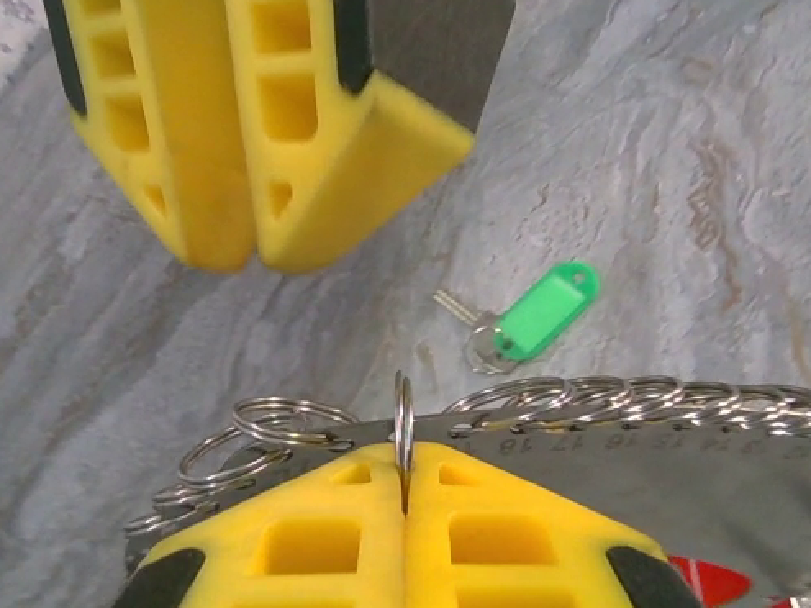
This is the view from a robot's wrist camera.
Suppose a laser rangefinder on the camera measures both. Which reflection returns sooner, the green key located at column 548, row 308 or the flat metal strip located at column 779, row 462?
The flat metal strip
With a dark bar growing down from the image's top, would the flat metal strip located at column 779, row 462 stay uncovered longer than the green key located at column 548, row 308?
Yes
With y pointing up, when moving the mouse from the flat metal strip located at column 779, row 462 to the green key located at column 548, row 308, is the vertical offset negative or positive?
Positive
